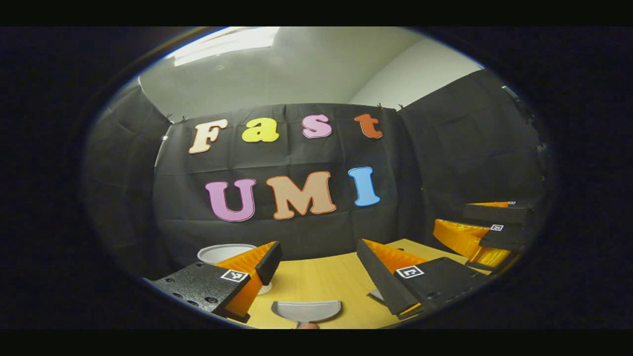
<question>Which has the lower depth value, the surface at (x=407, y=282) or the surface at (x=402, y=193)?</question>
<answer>the surface at (x=407, y=282)</answer>
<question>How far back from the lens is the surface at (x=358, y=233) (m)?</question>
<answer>around 0.719 meters</answer>
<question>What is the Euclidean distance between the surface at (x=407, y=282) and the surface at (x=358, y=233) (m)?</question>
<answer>around 0.727 meters</answer>
